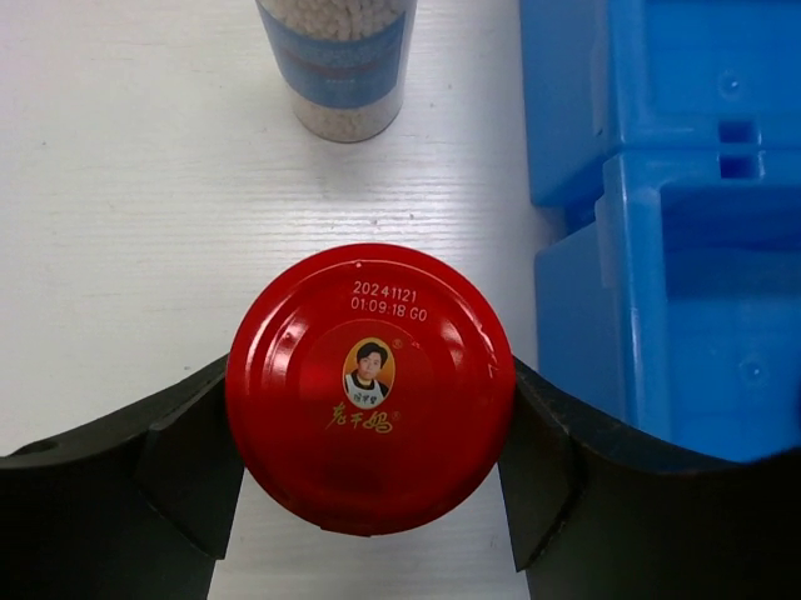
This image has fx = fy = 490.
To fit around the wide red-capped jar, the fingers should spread 6.4 centimeters.
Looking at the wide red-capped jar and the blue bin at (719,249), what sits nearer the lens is the wide red-capped jar.
